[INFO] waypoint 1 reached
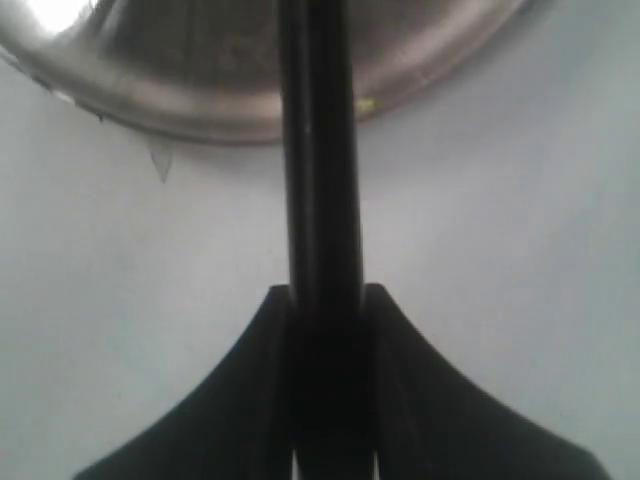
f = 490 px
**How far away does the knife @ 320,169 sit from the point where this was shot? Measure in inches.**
3.5in

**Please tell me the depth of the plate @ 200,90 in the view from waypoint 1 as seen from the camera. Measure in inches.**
7.4in

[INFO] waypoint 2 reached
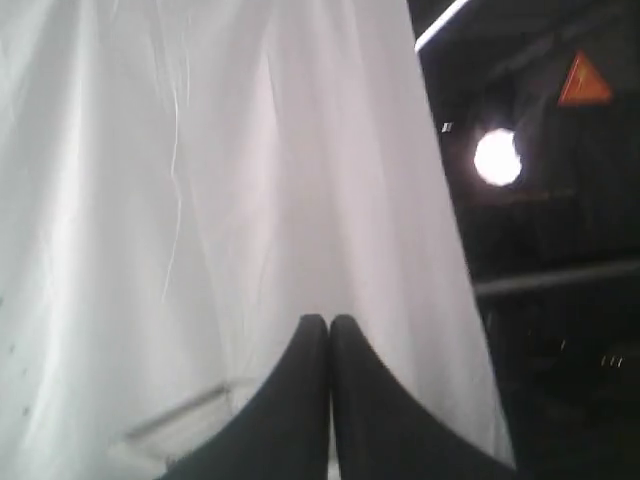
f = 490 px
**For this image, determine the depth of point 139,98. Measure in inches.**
26.1in

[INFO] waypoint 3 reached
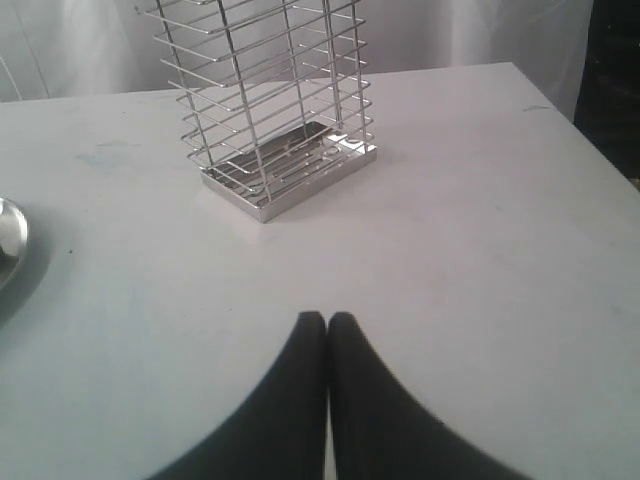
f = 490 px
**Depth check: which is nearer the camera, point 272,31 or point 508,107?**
Point 508,107

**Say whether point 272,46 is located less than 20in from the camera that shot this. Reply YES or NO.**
NO

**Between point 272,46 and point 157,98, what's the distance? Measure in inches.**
8.4in

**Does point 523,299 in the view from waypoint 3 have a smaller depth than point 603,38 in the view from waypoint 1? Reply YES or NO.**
NO

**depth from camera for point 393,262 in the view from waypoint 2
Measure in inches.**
20.9in

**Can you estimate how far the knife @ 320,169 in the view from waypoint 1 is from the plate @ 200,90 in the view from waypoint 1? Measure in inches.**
4.6in

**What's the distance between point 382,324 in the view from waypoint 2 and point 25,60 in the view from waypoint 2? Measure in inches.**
23.3in

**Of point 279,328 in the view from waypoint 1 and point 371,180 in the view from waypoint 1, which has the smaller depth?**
Point 279,328 in the view from waypoint 1

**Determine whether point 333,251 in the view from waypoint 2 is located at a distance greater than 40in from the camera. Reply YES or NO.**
NO

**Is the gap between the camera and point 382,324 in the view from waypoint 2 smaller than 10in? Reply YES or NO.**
NO

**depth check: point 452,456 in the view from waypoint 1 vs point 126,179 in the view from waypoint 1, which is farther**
Point 126,179 in the view from waypoint 1

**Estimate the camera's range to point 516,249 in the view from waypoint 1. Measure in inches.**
8.1in

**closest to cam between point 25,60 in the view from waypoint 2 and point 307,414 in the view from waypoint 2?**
Point 307,414 in the view from waypoint 2

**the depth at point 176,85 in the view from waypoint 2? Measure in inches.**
26.1in

